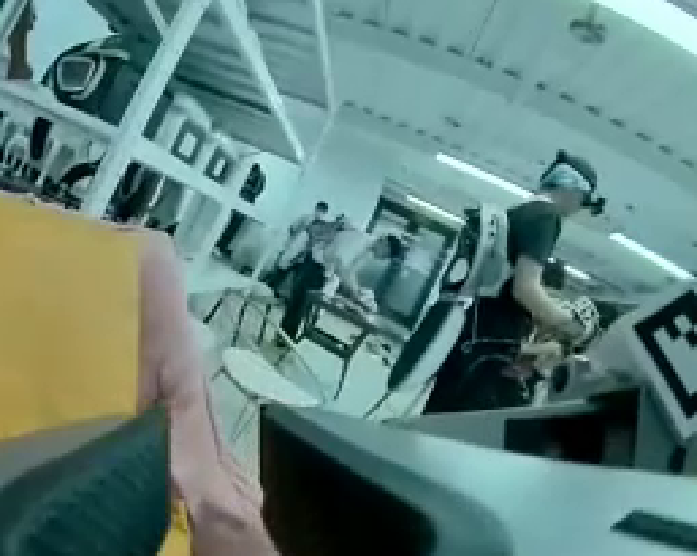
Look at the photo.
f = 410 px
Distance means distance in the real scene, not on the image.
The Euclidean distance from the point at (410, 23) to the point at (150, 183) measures 7.7 feet.
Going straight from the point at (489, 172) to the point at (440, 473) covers 15.4 feet.
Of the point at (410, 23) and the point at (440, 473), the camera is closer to the point at (440, 473).
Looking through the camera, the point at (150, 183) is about 6.1 feet away.
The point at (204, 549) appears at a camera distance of 1.6 feet.
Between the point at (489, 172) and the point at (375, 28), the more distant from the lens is the point at (489, 172).
